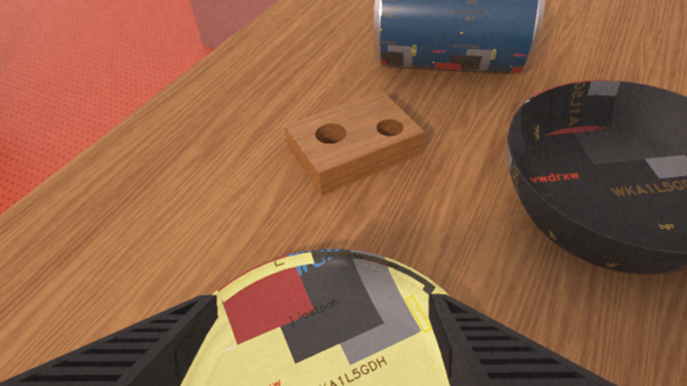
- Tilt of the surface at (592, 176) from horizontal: 0°
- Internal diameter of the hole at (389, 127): 1.7 cm
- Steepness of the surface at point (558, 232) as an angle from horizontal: 69°
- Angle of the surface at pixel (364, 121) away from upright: 90°
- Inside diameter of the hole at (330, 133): 1.9 cm
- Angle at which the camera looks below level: 46°
